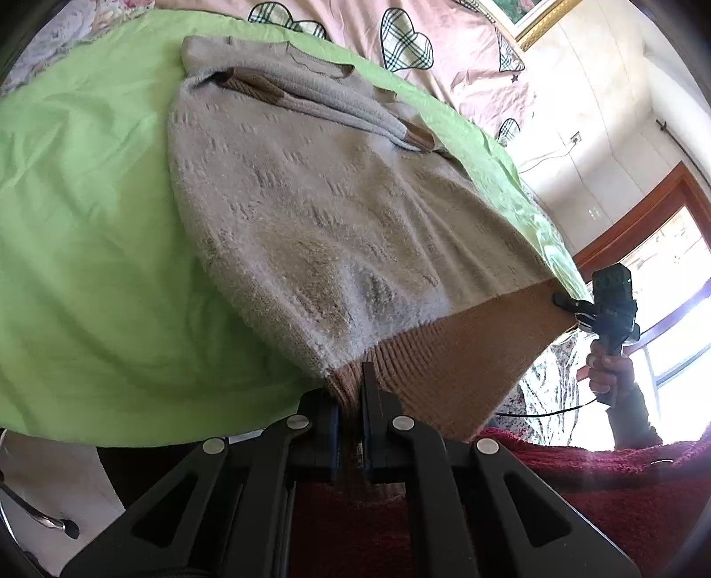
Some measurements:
[request] The point at 549,152 or the point at 254,408: which one is farther away from the camera?
[reply] The point at 549,152
[request] Which has the larger depth value, the fuzzy grey sweater at 333,214 or the point at 543,129? Don't guess: give "not visible" if it isn't shown.
[reply] The point at 543,129
